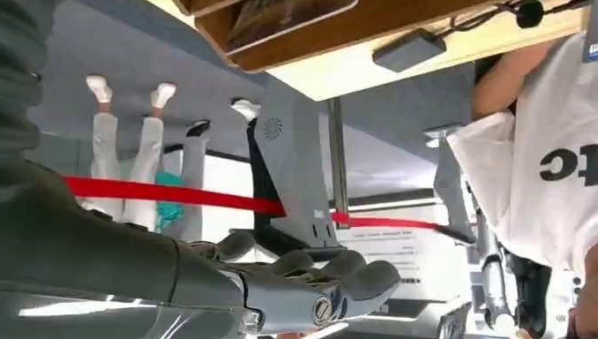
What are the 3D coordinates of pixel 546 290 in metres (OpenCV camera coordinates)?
(1.078, 0.529, 1.661)

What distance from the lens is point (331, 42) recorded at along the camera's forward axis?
17.1cm

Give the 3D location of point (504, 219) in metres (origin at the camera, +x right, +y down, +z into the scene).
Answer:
(0.437, 0.106, 0.808)

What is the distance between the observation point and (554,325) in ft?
5.327

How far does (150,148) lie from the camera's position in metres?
2.193

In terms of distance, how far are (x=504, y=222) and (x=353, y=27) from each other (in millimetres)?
781

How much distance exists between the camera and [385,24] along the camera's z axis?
16.1 cm

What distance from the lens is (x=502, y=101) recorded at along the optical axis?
793 mm

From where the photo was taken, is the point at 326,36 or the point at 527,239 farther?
the point at 527,239

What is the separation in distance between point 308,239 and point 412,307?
6603 millimetres

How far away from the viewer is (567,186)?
0.705m

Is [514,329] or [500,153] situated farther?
[514,329]

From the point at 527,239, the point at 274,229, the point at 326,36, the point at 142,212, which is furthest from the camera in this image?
the point at 142,212

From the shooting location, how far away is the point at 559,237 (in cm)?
71.6

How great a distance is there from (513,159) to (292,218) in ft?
2.613

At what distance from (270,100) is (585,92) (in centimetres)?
108.6

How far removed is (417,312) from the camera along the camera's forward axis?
280.33 inches

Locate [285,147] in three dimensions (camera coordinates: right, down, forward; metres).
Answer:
(-0.053, -0.084, 1.474)

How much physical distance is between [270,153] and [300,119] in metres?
0.177

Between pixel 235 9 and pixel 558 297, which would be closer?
pixel 235 9

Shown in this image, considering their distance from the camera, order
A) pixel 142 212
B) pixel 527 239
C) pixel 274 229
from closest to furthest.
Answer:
pixel 527 239
pixel 274 229
pixel 142 212

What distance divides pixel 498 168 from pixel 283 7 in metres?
0.820

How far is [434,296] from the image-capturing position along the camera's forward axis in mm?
7071
